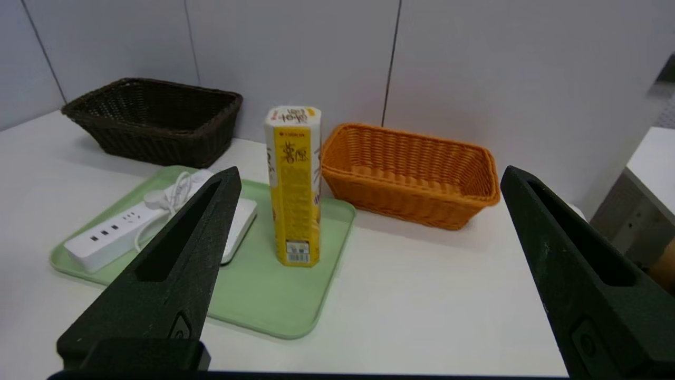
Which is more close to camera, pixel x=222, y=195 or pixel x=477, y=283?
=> pixel x=222, y=195
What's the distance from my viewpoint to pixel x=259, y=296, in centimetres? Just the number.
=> 43.5
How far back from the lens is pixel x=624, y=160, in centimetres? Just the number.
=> 60.3
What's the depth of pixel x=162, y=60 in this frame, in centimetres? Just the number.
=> 72.5
